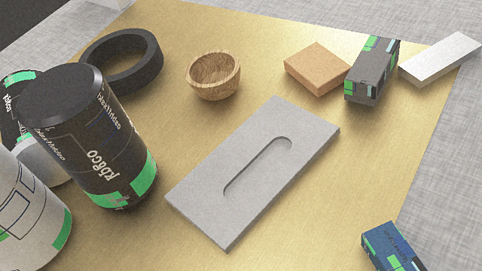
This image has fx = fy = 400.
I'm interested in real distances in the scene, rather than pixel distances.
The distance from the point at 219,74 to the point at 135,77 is 0.094 m.
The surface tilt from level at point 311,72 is 0 deg.
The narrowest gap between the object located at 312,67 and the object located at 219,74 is 0.046 m.
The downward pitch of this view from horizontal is 49 deg.
